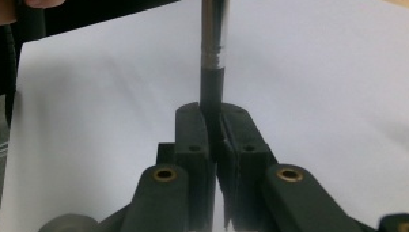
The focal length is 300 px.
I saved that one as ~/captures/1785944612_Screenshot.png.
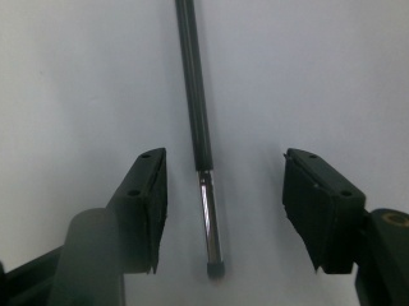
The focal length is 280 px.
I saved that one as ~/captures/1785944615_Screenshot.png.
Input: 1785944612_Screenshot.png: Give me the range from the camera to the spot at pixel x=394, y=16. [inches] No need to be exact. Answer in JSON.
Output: {"answer_in": 15}
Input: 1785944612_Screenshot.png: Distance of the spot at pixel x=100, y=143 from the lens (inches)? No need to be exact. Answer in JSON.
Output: {"answer_in": 11}
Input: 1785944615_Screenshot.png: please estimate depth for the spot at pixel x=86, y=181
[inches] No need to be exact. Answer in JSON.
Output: {"answer_in": 5}
